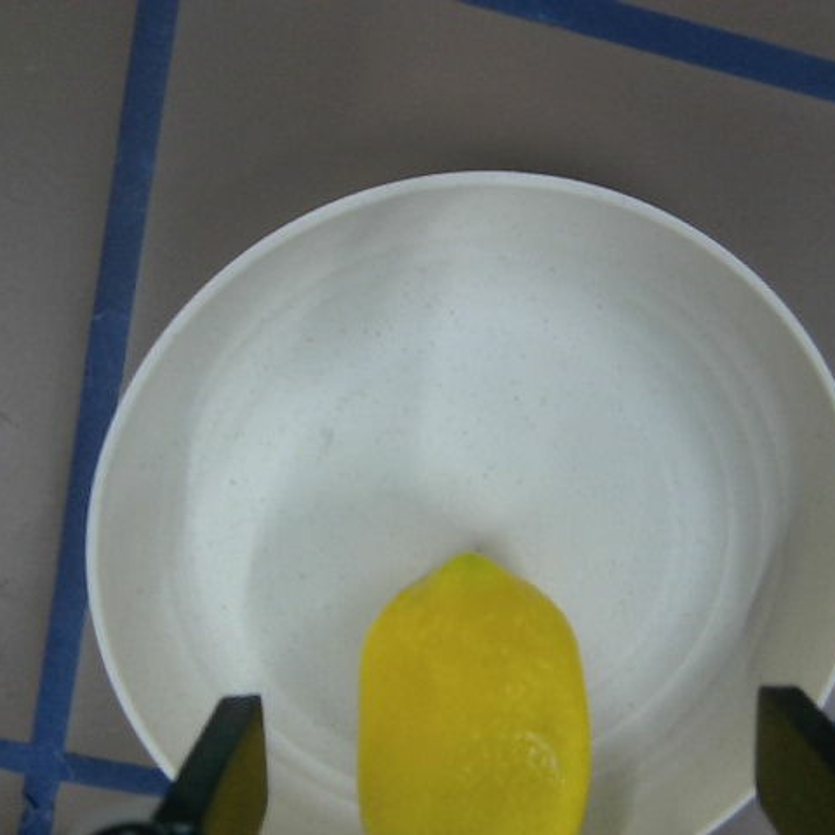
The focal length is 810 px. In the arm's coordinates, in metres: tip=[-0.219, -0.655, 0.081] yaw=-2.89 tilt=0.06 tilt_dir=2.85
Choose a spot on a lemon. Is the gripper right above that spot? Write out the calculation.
Lemon: at (474, 714)
Going straight down, the gripper lands at: (492, 658)
Gap right in the picture ≈ -0.005 m
Gap up in the picture ≈ -0.011 m
Picture right, in the arm's axes = (cos(yaw), sin(yaw)) = (cos(-2.89), sin(-2.89)) = (-0.969, -0.249)
Picture up, in the arm's axes = (-sin(yaw), cos(yaw)) = (0.249, -0.969)
Move = gap right × picture right + gap up × picture up = -0.005 × (-0.969, -0.249) + (-0.011) × (0.249, -0.969) = (0.002, 0.012) m
New position = tip + move = (-0.219, -0.655) + (0.002, 0.012) = (-0.217, -0.643) m
Length of the move = √(0.002² + 0.012²) = 0.012 m
Lined up (within 0.02 m)? 0.012 < 0.02, so yes
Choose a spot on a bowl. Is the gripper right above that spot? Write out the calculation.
Bowl: at (521, 369)
Going straight down, the gripper lands at: (492, 658)
Gap right in the picture ≈ 0.014 m
Gap up in the picture ≈ 0.062 m
Picture right, in the arm's axes = (cos(yaw), sin(yaw)) = (cos(-2.89), sin(-2.89)) = (-0.969, -0.249)
Picture up, in the arm's axes = (-sin(yaw), cos(yaw)) = (0.249, -0.969)
Move = gap right × picture right + gap up × picture up = 0.014 × (-0.969, -0.249) + 0.062 × (0.249, -0.969) = (0.002, -0.064) m
New position = tip + move = (-0.219, -0.655) + (0.002, -0.064) = (-0.217, -0.719) m
Length of the move = √(0.002² + (-0.064)²) = 0.064 m
Lined up (within 0.02 m)? 0.064 ≥ 0.02, so no
